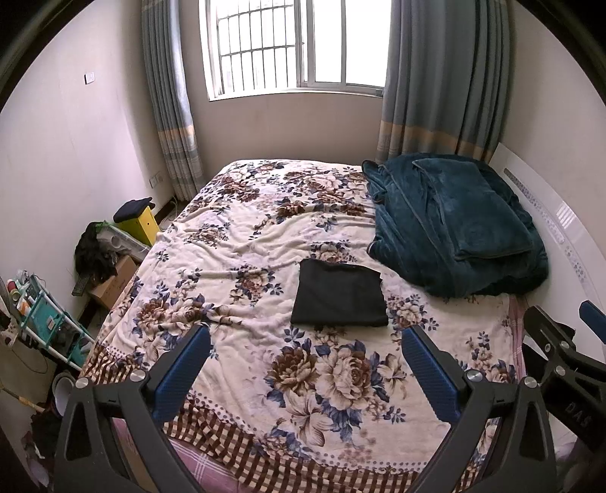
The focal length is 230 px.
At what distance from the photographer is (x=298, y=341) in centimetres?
67.1

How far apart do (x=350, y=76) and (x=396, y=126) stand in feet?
1.717

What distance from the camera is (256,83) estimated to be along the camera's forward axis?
148.4 cm

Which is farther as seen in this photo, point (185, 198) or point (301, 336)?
point (185, 198)

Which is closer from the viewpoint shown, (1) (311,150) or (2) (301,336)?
(2) (301,336)

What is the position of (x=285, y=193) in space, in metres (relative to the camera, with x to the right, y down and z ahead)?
(-0.116, -0.345, 1.206)

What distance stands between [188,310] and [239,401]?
14.31 inches

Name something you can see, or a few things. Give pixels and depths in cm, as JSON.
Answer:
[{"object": "cardboard box", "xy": [113, 284], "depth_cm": 112.3}, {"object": "teal blanket", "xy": [454, 231], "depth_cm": 75.7}, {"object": "bed", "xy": [235, 242], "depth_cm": 95.2}, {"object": "black garment", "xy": [339, 294], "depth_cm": 75.2}]

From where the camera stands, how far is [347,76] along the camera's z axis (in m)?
1.272

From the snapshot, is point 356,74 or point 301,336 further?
point 356,74

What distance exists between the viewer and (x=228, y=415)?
0.491 meters

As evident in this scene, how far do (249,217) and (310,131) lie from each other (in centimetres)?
94.1

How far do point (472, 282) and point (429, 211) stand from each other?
0.347 m

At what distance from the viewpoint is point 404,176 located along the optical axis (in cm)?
105.9

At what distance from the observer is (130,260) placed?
1.287m

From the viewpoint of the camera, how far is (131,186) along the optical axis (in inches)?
57.40

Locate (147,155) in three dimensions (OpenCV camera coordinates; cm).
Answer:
(-141.9, -90.9, 154.5)

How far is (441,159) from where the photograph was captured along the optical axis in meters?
1.022
